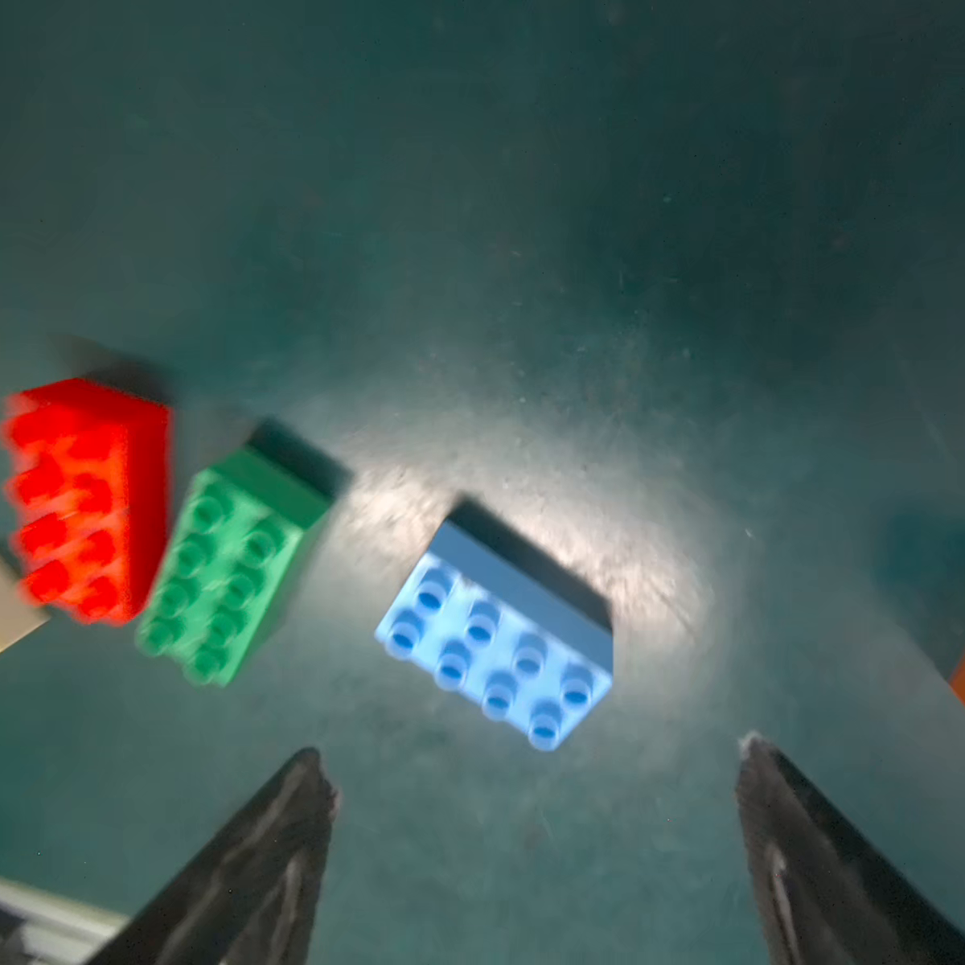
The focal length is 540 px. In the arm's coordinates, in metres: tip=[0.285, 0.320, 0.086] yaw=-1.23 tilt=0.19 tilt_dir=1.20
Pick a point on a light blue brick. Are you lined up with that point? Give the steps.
Light blue brick: pixel (501, 641)
Going straight down, the gripper lands at: (551, 563)
Offset right in the picture ≈ -0.012 m
Offset up in the picture ≈ -0.013 m
Picture right, in the arm's axes = (cos(yaw), sin(yaw)) = (cos(-1.23), sin(-1.23)) = (0.334, -0.942)
Picture up, in the arm's axes = (-sin(yaw), cos(yaw)) = (0.942, 0.334)
Move = offset right × picture right + offset up × picture up = -0.012 × (0.334, -0.942) + (-0.013) × (0.942, 0.334) = (-0.016, 0.007) m
New position = tip + move = (0.285, 0.320) + (-0.016, 0.007) = (0.269, 0.327) m
Length of the move = √((-0.016)² + 0.007²) = 0.017 m
Lined up (within 0.02 m)? 0.017 < 0.02, so yes
